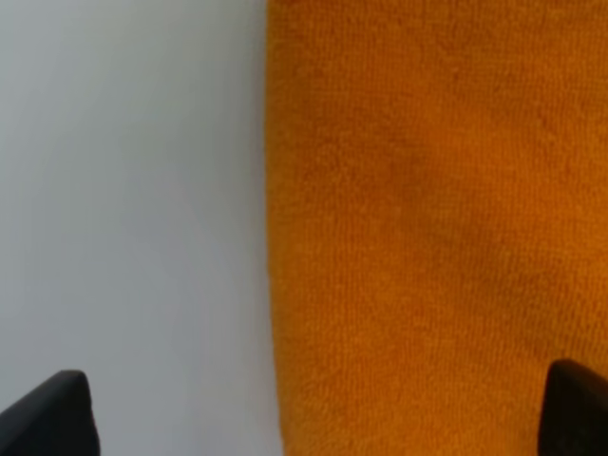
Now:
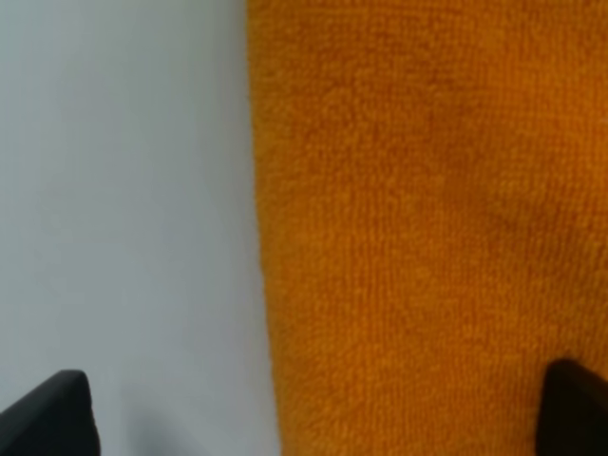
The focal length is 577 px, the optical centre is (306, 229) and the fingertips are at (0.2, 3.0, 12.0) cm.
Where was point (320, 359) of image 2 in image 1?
[309, 337]
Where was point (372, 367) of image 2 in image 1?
[348, 343]
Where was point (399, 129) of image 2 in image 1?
[369, 172]
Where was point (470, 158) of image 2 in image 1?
[418, 193]
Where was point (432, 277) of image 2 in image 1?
[392, 280]
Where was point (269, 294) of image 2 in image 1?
[273, 290]
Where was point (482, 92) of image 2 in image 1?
[425, 148]
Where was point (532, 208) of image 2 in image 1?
[462, 229]
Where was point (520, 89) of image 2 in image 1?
[451, 147]
